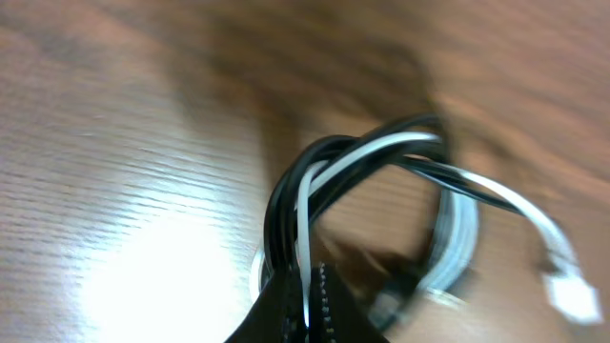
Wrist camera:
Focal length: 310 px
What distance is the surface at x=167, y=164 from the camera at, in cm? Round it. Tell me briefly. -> The surface at x=167, y=164 has a depth from the camera of 13 centimeters.
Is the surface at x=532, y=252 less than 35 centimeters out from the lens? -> Yes.
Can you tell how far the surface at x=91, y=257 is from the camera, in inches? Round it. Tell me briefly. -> Looking through the camera, the surface at x=91, y=257 is about 5 inches away.
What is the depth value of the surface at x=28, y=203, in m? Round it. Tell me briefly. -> The surface at x=28, y=203 has a depth from the camera of 0.12 meters.
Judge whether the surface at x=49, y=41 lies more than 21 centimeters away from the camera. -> No.
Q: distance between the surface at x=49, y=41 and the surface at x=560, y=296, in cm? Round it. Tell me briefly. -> distance from the surface at x=49, y=41 to the surface at x=560, y=296 is roughly 34 centimeters
